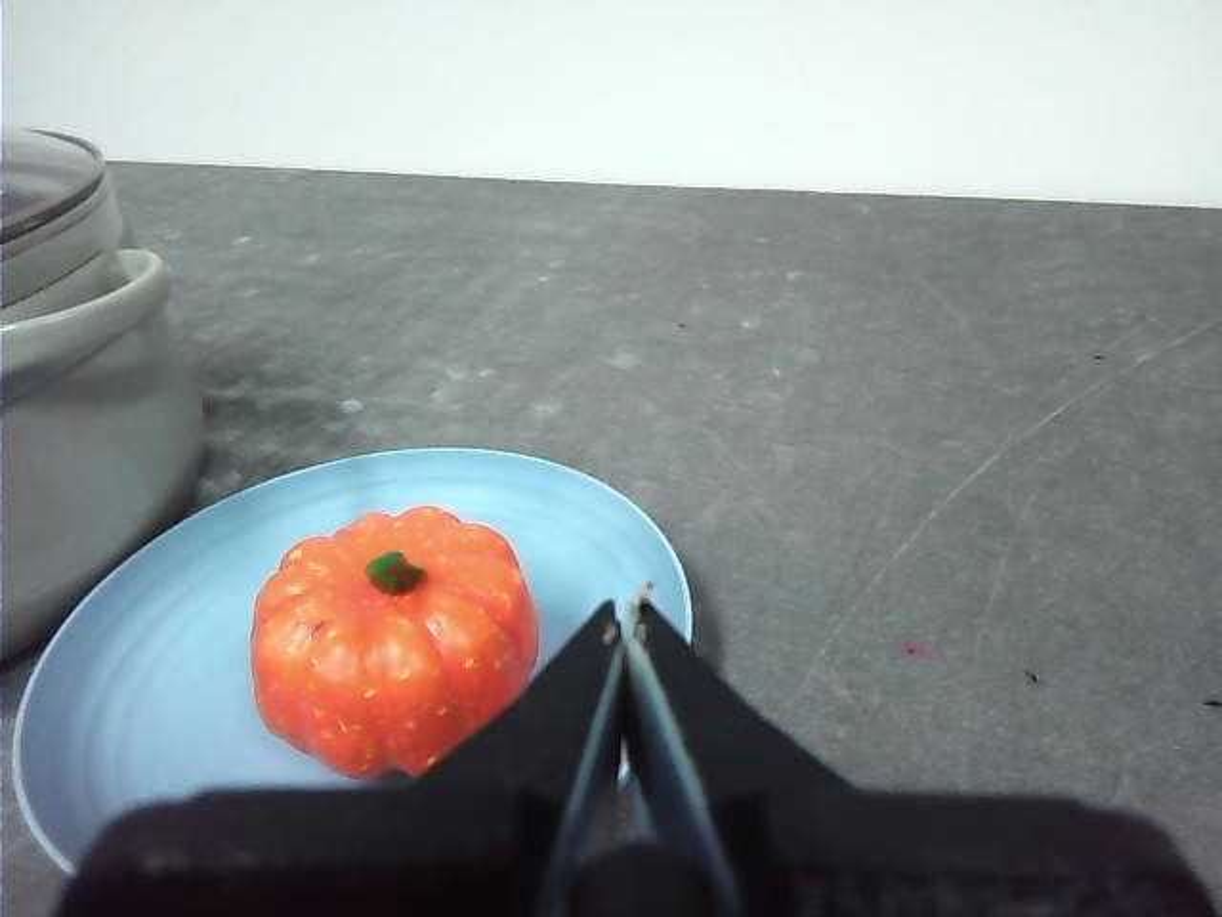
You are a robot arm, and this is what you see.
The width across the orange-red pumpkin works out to 8 centimeters.
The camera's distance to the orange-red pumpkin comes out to 22 centimeters.
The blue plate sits 28 centimeters from the camera.
